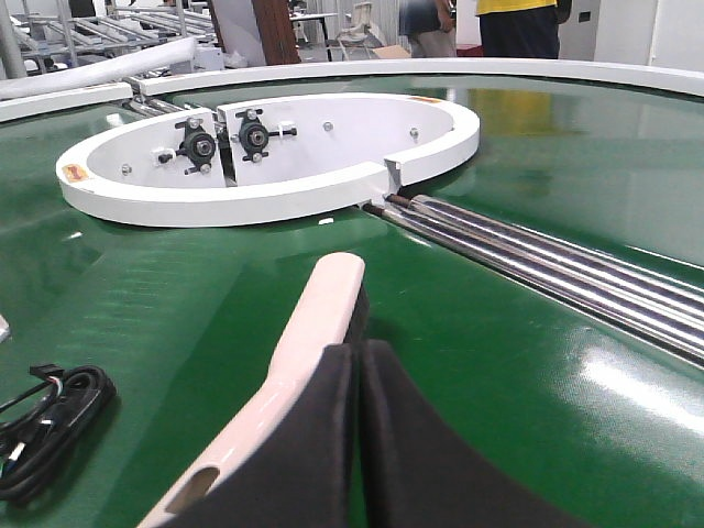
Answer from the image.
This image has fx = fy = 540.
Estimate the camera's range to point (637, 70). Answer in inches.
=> 46.5
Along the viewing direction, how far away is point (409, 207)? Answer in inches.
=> 25.2
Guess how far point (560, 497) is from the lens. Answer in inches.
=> 10.9
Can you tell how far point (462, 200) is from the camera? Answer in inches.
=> 25.9
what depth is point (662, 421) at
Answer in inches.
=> 12.4
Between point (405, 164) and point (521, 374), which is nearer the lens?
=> point (521, 374)
